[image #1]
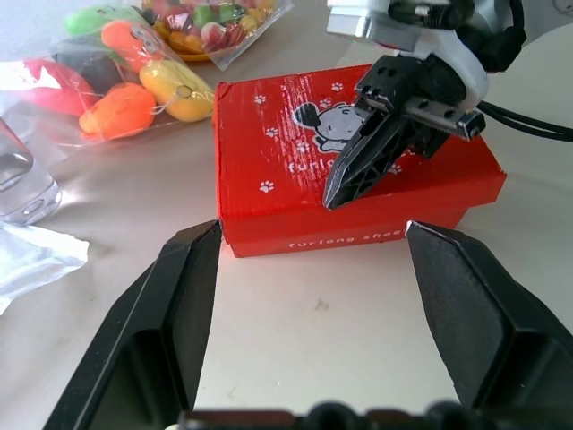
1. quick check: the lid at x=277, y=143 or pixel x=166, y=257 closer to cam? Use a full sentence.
Of the lid at x=277, y=143 and pixel x=166, y=257, the camera is closer to pixel x=166, y=257.
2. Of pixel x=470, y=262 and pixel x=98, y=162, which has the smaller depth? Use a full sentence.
Between pixel x=470, y=262 and pixel x=98, y=162, the one that comes first in depth is pixel x=470, y=262.
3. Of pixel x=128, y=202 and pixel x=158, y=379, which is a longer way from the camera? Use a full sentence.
Ranking pixel x=128, y=202 and pixel x=158, y=379 by depth, the farther comes out as pixel x=128, y=202.
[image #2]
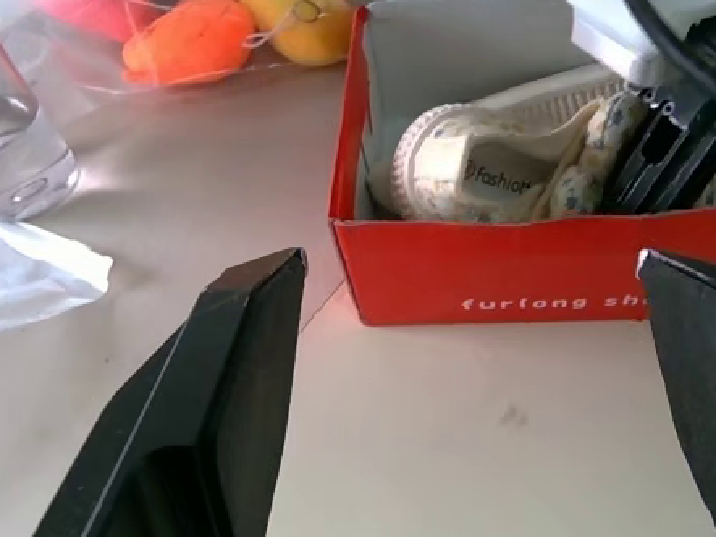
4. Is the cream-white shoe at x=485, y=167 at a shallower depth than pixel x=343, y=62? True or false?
True.
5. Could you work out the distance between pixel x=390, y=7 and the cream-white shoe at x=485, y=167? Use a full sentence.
The actual distance between pixel x=390, y=7 and the cream-white shoe at x=485, y=167 is close to 4.2 inches.
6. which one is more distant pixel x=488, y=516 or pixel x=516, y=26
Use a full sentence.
Of pixel x=488, y=516 and pixel x=516, y=26, the more distant from the viewpoint is pixel x=516, y=26.
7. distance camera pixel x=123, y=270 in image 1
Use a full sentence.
The camera depth at pixel x=123, y=270 in image 1 is 11.1 inches.
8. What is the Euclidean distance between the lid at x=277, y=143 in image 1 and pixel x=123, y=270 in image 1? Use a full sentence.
The distance separating the lid at x=277, y=143 in image 1 and pixel x=123, y=270 in image 1 is roughly 6.3 inches.
